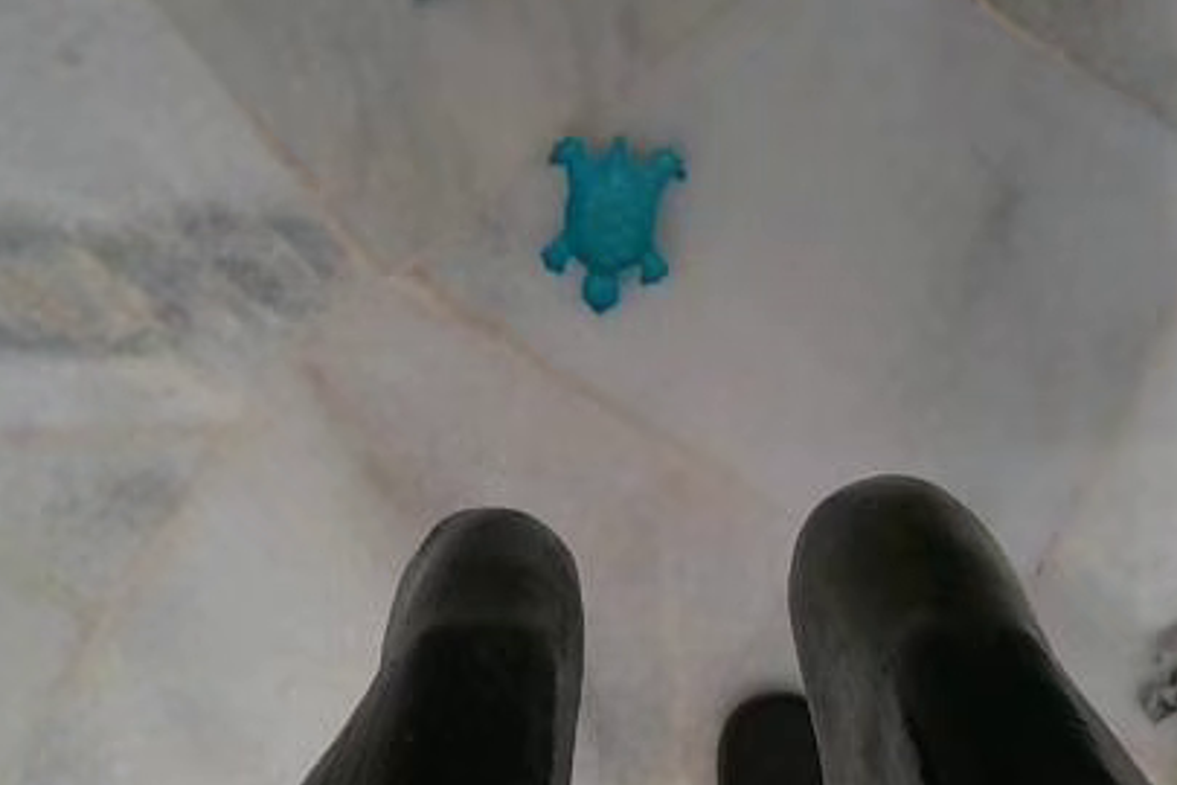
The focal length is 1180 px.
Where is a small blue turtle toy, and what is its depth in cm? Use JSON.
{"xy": [614, 187], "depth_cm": 61.3}
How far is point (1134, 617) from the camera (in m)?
0.625
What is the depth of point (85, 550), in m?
0.648
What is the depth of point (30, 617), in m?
0.650
